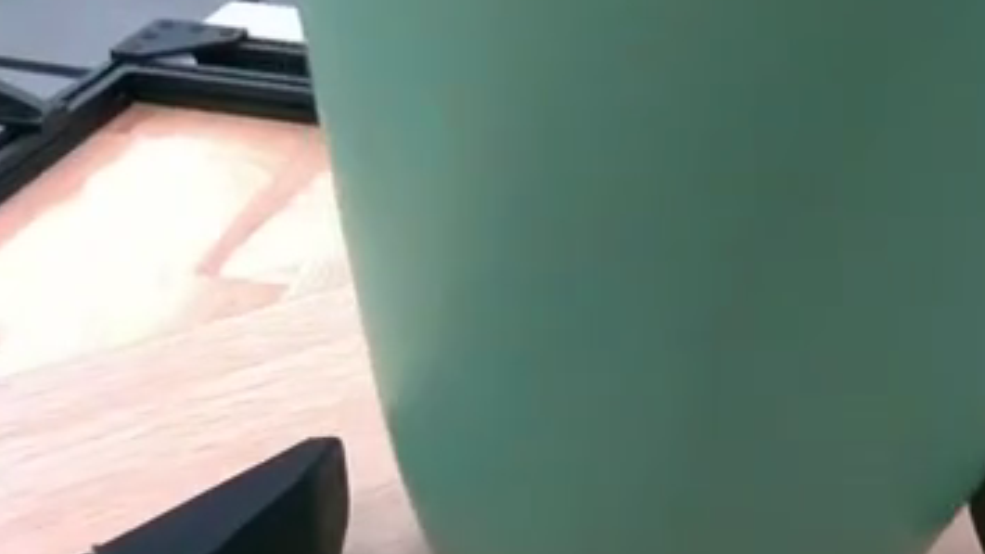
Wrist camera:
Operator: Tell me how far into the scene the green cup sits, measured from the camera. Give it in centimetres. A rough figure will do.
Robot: 5cm
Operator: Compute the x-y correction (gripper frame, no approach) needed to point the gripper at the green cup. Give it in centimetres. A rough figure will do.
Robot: 0cm to the right, then 5cm up
